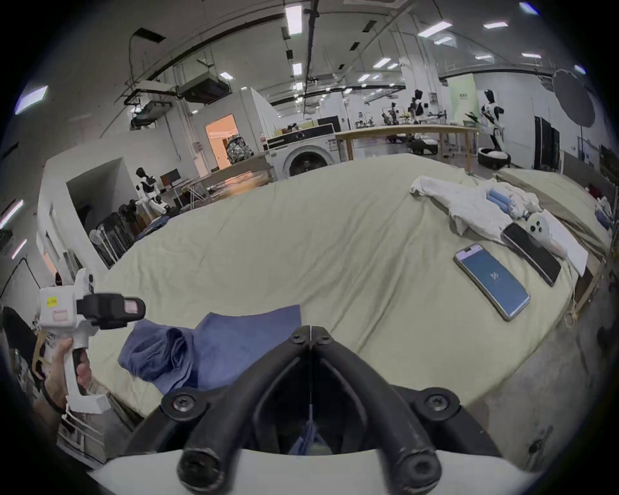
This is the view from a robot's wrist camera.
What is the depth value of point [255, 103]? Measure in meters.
Depth: 4.773 meters.
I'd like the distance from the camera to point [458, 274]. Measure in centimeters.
Looks like 22.7 centimeters.
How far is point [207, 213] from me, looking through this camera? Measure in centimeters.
The depth is 88.2 centimeters.
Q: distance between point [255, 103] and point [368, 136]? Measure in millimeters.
Approximately 5663 millimeters.
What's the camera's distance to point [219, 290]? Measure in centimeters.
I'd say 34.6 centimeters.
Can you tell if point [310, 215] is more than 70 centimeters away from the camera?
no
